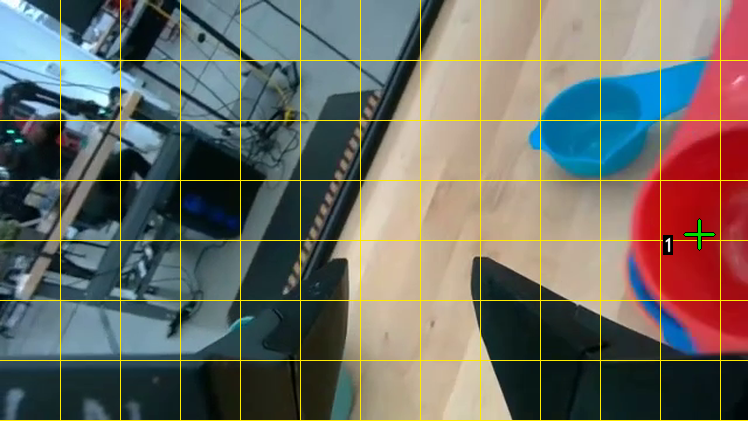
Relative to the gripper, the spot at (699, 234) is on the right.
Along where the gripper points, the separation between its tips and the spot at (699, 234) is 5.7 cm.
